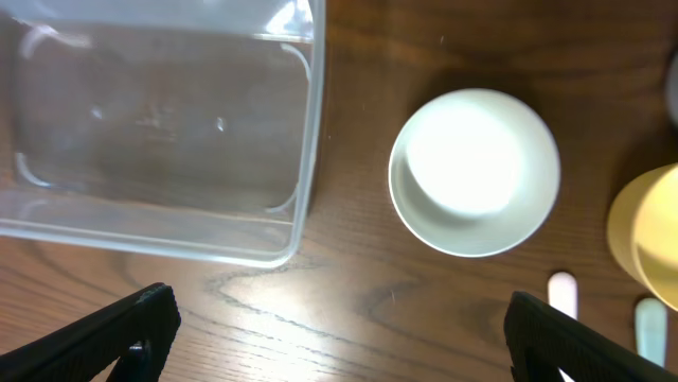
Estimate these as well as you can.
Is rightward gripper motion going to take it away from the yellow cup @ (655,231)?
No
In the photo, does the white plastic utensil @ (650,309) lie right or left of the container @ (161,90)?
right
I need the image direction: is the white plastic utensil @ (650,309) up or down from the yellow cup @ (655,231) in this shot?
down
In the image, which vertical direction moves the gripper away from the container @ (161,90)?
down
